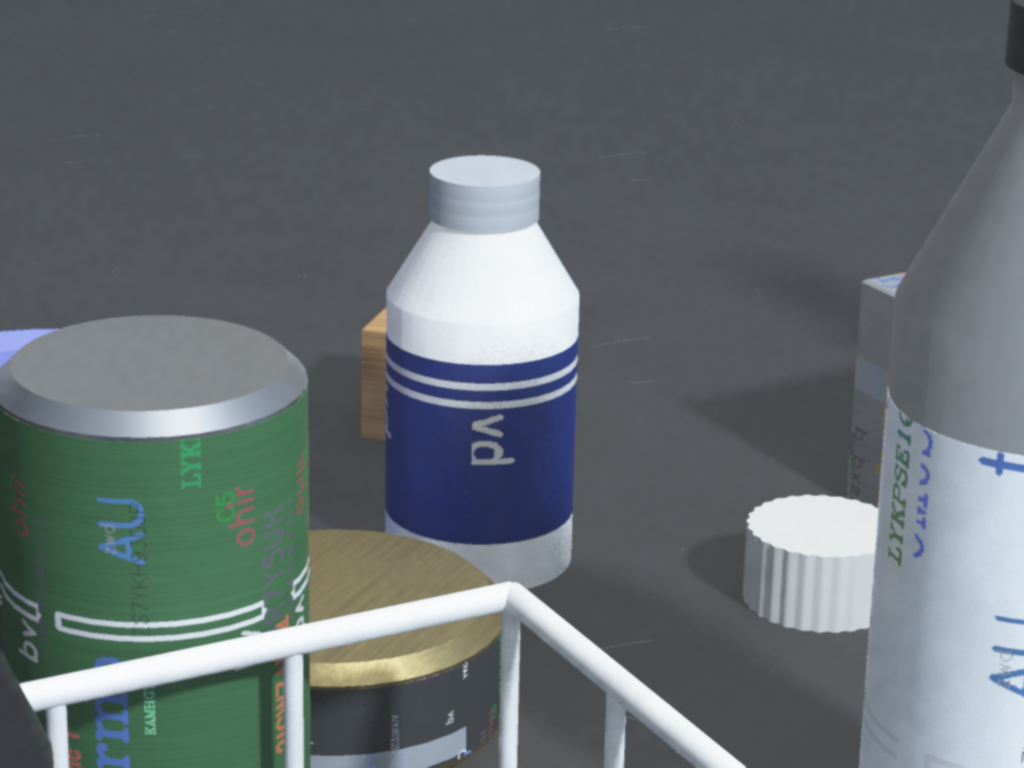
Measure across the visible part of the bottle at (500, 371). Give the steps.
True size ≈ 5.2 cm
Edges: (386, 369), (576, 373)
Size in pixels = √((576 − 386)² + (373 − 369)²) = 190 px
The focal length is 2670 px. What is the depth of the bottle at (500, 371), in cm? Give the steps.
Distance from the camera = focal length × true size ÷ size in pixels = 2670 × 5.2 ÷ 190 = 73.1 cm
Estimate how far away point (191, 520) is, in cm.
54.0
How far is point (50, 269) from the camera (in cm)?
99.8
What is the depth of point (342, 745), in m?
0.626
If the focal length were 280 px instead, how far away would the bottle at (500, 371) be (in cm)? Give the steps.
Distance from the camera = focal length × true size ÷ size in pixels = 280 × 5.2 ÷ 190 = 7.7 cm
